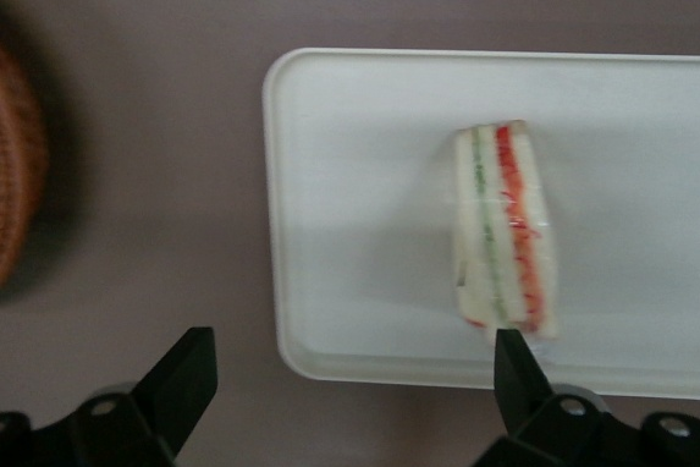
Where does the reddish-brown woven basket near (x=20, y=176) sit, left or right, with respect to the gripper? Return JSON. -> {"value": "left"}
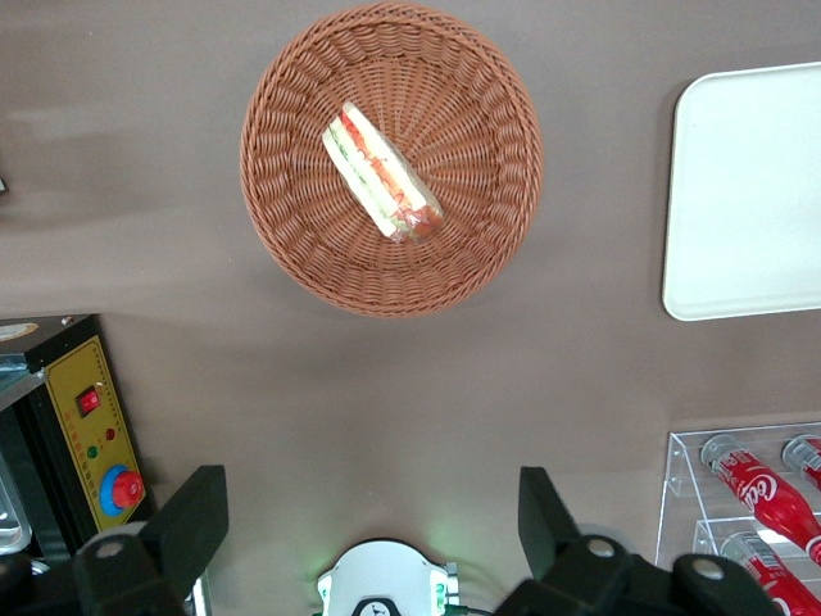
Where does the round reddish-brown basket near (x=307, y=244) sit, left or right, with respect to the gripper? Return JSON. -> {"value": "left"}
